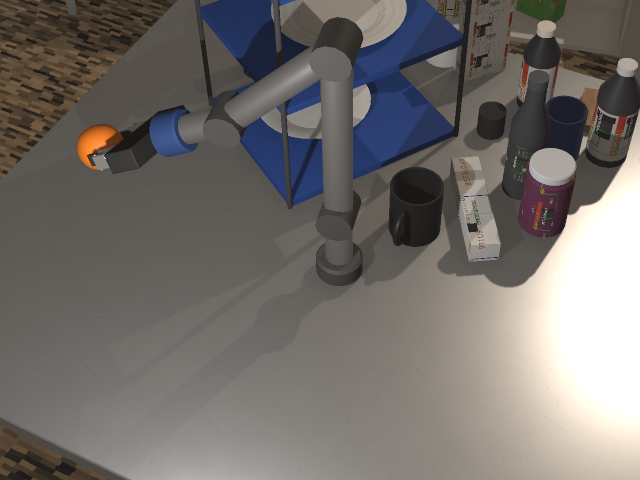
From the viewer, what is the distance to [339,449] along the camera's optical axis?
140.0cm

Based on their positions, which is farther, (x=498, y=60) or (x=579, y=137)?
(x=498, y=60)

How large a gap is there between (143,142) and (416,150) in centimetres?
51.4

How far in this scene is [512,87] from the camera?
6.127ft

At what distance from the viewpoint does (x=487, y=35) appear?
5.970ft

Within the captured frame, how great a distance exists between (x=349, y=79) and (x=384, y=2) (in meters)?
0.425

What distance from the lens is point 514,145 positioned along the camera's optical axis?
1614mm

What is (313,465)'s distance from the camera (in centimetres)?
138.6

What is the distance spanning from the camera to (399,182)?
162.1cm

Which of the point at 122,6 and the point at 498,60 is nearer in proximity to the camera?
the point at 498,60

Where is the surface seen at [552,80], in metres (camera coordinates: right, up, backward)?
(0.392, 0.269, -1.775)

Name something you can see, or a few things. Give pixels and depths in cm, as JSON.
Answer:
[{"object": "bottle", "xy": [614, 117], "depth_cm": 165.0}]

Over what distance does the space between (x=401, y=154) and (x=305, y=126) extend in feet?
0.567

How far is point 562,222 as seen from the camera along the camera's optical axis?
5.299 ft

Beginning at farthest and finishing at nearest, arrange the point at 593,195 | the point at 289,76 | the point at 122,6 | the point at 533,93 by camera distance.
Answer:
the point at 122,6
the point at 593,195
the point at 533,93
the point at 289,76

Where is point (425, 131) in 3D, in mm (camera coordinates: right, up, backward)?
(178, 183, -1780)

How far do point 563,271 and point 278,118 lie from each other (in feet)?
1.796

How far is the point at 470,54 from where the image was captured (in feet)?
6.027
